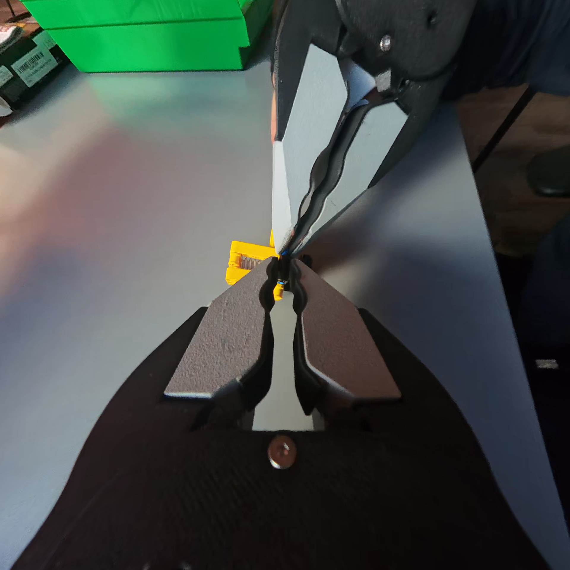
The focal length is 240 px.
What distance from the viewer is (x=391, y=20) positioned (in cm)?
10.6

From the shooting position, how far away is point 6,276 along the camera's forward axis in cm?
22.2

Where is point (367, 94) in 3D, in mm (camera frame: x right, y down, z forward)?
(47, -109, 137)

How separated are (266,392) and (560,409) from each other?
10.20 inches

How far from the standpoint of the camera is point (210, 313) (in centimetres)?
9.3

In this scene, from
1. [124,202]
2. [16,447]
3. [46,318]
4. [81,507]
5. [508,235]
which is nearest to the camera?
[81,507]

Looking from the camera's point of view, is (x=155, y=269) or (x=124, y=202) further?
(x=124, y=202)

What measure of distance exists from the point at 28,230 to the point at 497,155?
1708 millimetres

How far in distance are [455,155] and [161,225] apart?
11.51 inches

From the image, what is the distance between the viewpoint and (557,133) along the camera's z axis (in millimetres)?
1202

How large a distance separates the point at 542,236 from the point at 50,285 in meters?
1.490

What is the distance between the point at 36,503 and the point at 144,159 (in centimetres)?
30.5

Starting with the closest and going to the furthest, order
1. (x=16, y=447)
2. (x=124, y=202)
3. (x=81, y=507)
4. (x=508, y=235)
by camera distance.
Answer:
(x=81, y=507) < (x=16, y=447) < (x=124, y=202) < (x=508, y=235)

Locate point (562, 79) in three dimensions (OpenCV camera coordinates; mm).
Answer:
(266, -197, 229)

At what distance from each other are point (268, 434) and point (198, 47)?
438 millimetres

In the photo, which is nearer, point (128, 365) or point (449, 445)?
point (449, 445)

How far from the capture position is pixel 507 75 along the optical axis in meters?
0.240

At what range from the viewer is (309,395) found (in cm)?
7.5

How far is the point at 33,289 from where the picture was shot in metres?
0.214

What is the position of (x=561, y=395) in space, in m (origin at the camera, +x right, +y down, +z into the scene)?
(0.223, 0.089, 0.192)

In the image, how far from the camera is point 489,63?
229 millimetres

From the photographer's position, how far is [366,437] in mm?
52

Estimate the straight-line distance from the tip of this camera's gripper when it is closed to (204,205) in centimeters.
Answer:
13.2

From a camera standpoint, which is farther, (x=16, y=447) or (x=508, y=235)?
(x=508, y=235)

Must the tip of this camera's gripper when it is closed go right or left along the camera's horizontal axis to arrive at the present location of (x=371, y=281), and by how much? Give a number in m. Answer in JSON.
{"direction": "right", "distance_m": 0.068}

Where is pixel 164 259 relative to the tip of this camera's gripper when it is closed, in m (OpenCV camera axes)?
(-0.108, -0.008, 0.062)

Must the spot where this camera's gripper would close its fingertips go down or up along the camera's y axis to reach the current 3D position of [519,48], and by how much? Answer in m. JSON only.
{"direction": "up", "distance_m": 0.203}
